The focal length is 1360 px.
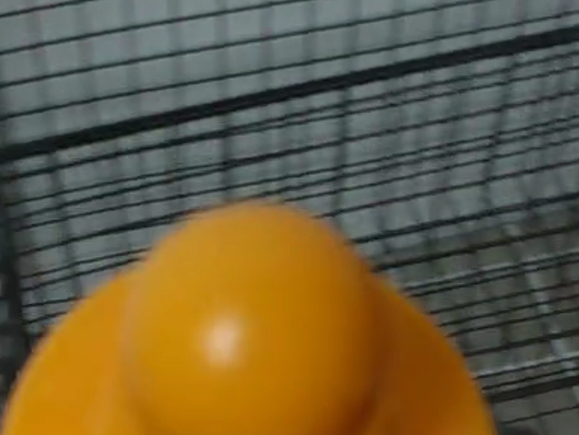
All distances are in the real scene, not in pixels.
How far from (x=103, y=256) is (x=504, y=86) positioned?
139 millimetres

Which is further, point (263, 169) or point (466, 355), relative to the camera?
point (466, 355)

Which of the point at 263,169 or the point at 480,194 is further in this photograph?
the point at 480,194

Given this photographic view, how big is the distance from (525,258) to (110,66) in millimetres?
194

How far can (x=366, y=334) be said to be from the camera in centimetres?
7.6

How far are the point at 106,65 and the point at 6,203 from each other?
51 mm

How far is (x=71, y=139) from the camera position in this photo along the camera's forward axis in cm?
38.1

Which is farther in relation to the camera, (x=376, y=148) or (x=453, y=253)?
(x=453, y=253)

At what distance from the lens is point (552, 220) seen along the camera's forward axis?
0.507 metres

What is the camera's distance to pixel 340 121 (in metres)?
0.426

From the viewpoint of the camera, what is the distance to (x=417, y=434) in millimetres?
86

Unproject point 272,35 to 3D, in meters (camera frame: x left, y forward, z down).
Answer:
(0.005, 0.383, -0.052)

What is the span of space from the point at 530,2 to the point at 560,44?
26 millimetres

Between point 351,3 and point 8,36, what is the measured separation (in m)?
0.097

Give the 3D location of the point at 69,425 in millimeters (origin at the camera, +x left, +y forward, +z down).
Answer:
(14, 86, 13)

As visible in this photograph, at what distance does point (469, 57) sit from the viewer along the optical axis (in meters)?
0.412

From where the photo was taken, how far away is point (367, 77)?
1.323 feet

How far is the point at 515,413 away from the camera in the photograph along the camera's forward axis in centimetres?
45.7

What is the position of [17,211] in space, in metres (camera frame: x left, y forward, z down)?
(0.082, 0.403, -0.002)

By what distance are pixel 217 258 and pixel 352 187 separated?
0.380 metres

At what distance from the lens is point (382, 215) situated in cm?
47.0
